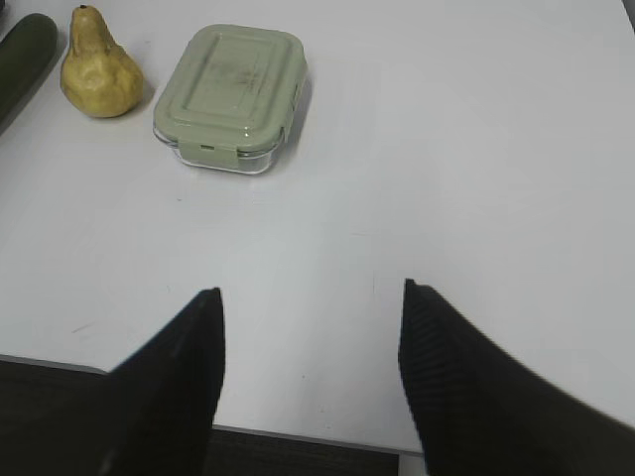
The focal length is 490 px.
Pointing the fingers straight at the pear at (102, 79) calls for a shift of 17.2 cm left and 1.0 cm up.
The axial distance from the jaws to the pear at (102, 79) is 33.0 cm.
